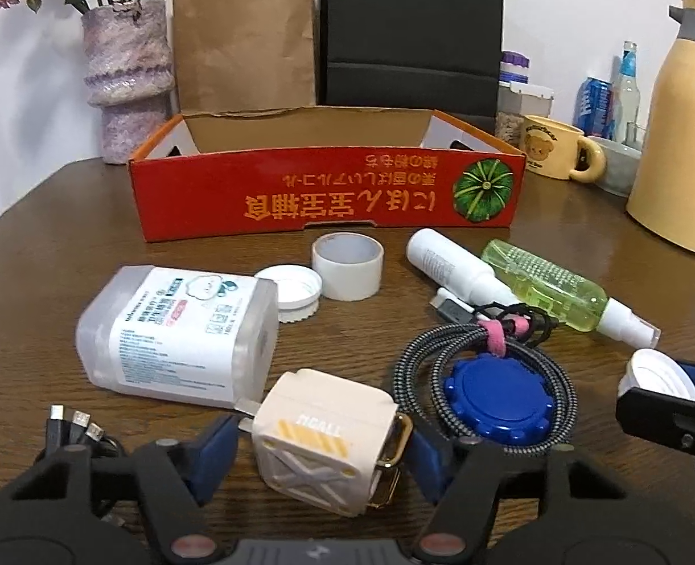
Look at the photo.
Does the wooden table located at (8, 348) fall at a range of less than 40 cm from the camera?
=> yes
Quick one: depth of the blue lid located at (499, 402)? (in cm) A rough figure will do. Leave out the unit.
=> 17
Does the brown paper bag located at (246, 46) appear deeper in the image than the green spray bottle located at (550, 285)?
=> yes
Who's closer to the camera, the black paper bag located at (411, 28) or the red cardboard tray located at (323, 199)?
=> red cardboard tray
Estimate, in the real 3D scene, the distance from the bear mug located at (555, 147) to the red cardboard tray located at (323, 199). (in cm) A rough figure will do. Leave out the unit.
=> 40
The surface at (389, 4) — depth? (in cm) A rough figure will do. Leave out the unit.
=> 49
